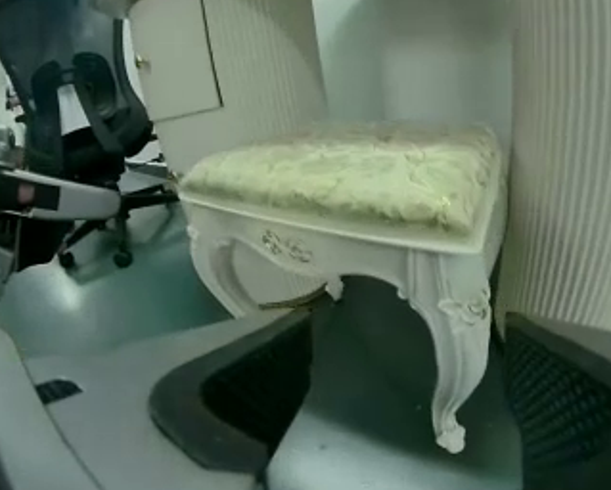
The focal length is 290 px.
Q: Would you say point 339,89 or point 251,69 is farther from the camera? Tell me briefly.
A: It would be point 339,89.
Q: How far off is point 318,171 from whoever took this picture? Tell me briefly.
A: Looks like 232 mm.
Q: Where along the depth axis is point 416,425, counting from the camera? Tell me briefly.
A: The depth is 410 mm.
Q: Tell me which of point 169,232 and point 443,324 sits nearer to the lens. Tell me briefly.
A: Pretty sure it's point 443,324.
